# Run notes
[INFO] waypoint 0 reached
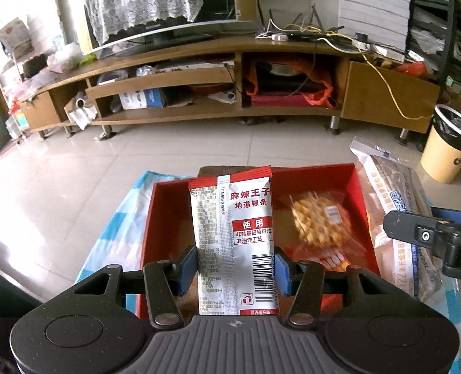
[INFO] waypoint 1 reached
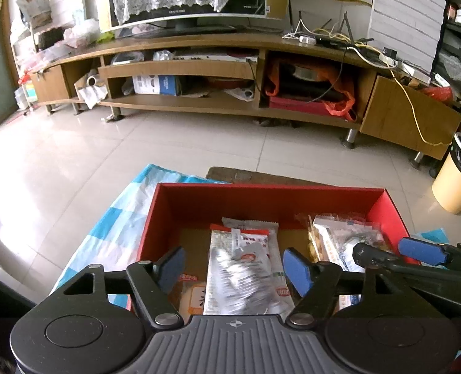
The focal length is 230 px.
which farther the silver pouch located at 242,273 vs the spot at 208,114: spot at 208,114
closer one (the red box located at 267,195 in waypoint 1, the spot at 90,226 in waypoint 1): red box located at 267,195 in waypoint 1
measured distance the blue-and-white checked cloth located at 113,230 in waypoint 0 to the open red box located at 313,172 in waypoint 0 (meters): 0.307
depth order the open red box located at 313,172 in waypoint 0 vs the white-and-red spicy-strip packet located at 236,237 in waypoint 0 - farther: open red box
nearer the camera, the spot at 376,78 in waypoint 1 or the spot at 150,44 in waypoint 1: spot at 376,78 in waypoint 1
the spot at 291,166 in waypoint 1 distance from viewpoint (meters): 0.794
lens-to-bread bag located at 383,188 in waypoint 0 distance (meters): 0.127
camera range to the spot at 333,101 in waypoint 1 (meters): 0.761
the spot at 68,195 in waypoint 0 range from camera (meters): 0.815
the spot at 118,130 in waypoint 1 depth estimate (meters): 0.975
